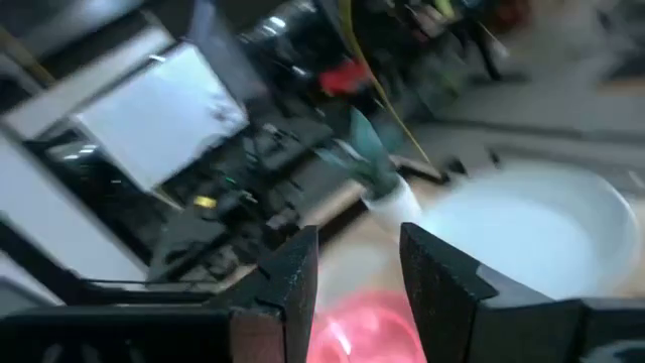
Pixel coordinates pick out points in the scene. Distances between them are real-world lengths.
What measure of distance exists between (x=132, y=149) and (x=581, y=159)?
3.611 m

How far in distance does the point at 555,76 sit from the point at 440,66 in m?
1.084

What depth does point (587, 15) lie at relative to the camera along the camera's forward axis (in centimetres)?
344.2

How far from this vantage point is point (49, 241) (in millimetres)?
2911

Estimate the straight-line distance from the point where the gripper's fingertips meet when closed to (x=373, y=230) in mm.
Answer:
647

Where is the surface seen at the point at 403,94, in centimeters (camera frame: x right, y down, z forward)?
(81.8, -94.6, 350.8)

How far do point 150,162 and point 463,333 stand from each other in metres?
3.642

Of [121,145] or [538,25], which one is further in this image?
[538,25]

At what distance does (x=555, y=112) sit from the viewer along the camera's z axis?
7.736ft

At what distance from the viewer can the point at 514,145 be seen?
2306mm

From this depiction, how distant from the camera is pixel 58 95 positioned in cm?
301.2

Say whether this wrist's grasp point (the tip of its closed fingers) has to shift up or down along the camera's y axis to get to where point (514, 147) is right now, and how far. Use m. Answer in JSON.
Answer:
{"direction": "up", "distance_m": 0.262}

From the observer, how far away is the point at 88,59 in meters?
2.999

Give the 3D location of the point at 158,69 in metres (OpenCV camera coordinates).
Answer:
(-1.594, -1.067, 3.055)

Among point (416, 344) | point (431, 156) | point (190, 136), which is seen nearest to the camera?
point (416, 344)

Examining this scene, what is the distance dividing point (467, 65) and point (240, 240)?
373.5cm

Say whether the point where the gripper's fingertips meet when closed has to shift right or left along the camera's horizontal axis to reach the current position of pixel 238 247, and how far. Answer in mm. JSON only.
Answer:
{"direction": "left", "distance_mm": 161}

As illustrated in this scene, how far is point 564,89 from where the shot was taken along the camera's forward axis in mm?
2537

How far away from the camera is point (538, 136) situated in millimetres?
2237

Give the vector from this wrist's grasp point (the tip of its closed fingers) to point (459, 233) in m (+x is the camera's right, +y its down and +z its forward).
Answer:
(0.140, 0.040, 0.265)

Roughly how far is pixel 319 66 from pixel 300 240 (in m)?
3.488

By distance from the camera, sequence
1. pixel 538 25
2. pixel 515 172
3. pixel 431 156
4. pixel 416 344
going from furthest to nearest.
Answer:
pixel 538 25 → pixel 431 156 → pixel 515 172 → pixel 416 344

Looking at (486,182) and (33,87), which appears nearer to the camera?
(486,182)

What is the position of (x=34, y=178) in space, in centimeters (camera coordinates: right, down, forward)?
(-266.7, -3.0, 293.7)

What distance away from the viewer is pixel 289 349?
0.066 m

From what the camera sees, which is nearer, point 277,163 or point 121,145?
point 277,163

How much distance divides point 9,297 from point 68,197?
2025 mm
